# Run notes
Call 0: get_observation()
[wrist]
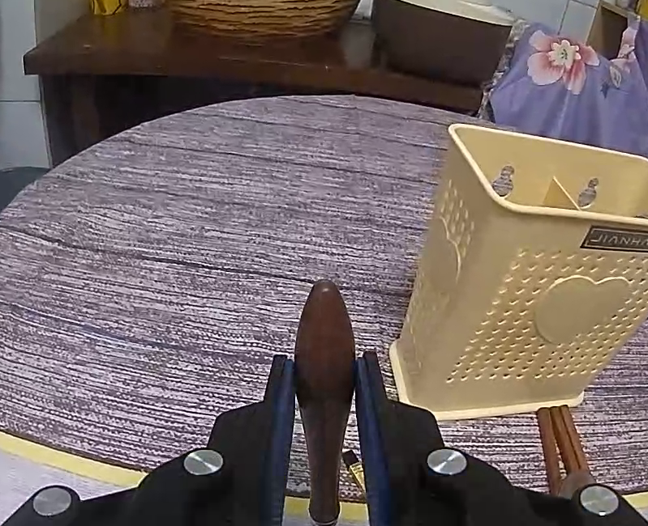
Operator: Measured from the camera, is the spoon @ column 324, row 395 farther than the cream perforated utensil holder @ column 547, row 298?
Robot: No
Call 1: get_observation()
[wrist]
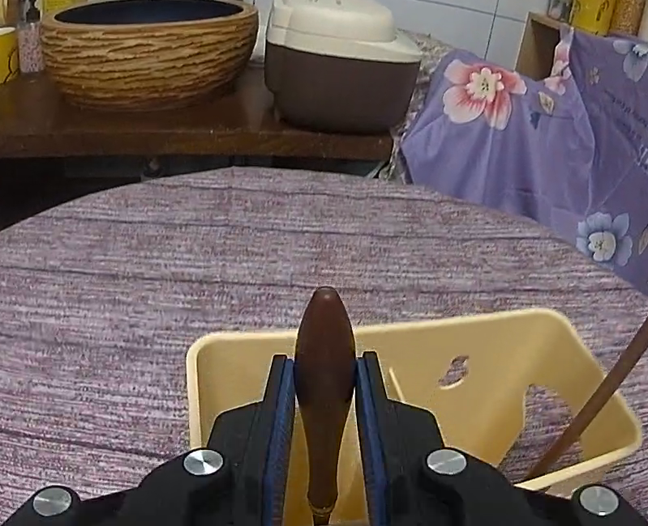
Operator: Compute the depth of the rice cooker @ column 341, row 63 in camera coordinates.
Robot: Approximately 62.0 cm
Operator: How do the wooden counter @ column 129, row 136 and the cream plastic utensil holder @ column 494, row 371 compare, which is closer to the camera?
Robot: The cream plastic utensil holder
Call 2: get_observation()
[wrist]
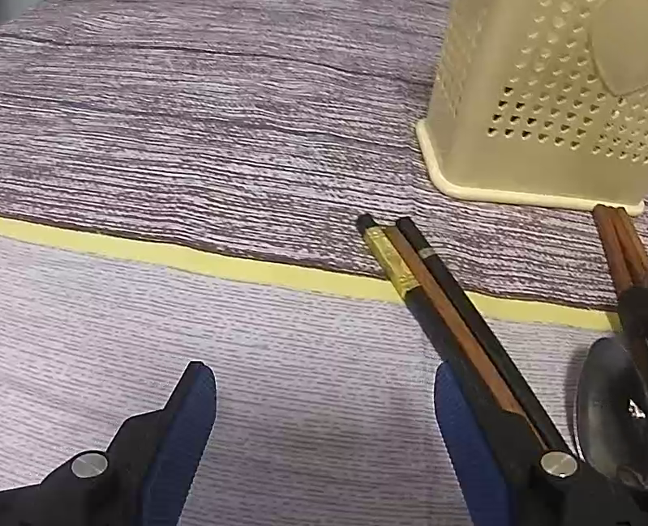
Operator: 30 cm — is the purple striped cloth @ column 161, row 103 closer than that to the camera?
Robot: Yes
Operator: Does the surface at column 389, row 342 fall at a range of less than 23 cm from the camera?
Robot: Yes
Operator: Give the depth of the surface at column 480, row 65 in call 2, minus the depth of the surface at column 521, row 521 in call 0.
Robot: 11.4 cm
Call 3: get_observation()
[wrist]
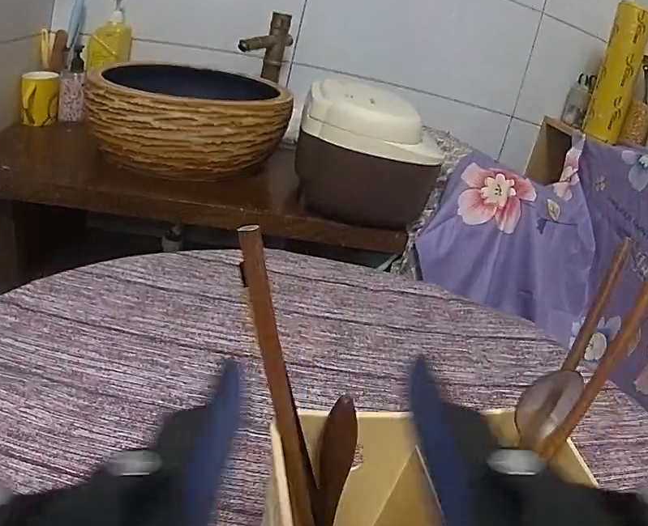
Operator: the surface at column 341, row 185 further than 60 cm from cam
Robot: Yes
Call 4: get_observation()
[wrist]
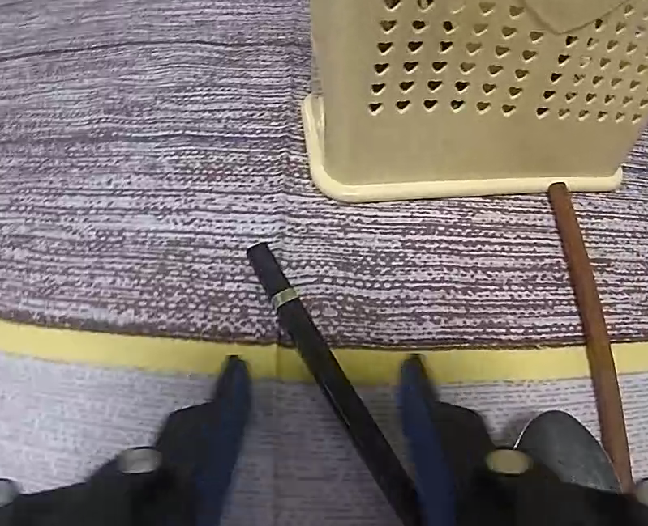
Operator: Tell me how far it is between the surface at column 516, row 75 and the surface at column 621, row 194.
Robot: Approximately 8.7 cm
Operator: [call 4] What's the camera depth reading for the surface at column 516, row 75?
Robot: Approximately 13.4 cm
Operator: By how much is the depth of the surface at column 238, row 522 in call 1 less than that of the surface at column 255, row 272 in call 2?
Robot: 11.2 cm
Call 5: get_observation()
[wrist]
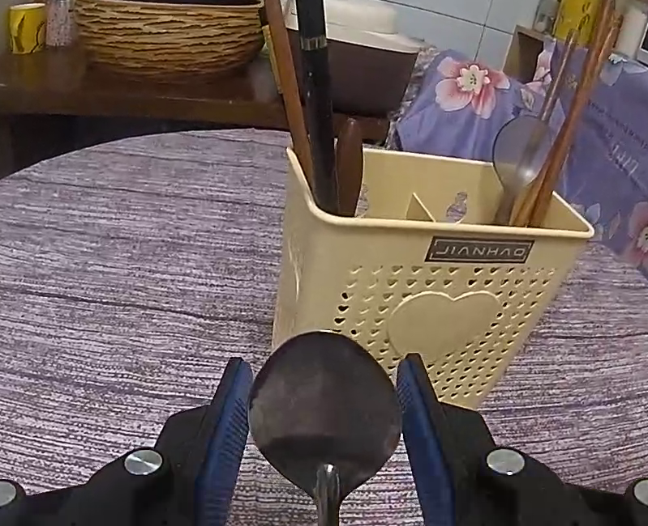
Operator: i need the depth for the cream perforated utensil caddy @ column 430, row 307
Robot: Approximately 21.7 cm
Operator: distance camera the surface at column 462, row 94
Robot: Approximately 81.7 cm
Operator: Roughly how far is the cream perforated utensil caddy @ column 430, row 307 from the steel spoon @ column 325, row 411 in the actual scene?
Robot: Approximately 12.0 cm
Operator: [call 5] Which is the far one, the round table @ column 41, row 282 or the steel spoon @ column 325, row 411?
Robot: The round table
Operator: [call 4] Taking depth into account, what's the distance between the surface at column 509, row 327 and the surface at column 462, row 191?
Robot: Approximately 5.4 cm
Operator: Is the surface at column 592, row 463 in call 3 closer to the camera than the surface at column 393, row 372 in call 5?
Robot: No
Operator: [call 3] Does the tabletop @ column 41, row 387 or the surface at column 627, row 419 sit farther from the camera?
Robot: The surface at column 627, row 419
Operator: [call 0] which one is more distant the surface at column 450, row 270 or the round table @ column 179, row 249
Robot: The round table @ column 179, row 249
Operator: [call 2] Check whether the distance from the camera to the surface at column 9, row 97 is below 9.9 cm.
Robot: No
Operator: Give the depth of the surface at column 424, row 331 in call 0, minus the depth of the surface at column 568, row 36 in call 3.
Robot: -85.1 cm
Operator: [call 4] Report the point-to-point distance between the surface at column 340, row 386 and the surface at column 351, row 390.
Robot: Approximately 0.3 cm
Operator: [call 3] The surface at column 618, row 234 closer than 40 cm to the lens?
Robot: No
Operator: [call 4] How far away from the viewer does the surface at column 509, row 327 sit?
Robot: Approximately 14.4 cm
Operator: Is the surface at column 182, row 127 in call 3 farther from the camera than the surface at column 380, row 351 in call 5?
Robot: Yes
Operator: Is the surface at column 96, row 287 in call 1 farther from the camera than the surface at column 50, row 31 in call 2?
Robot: Yes
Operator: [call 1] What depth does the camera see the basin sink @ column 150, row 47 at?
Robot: Approximately 61.5 cm
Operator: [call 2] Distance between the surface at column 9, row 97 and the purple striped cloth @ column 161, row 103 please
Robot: Approximately 9.7 cm
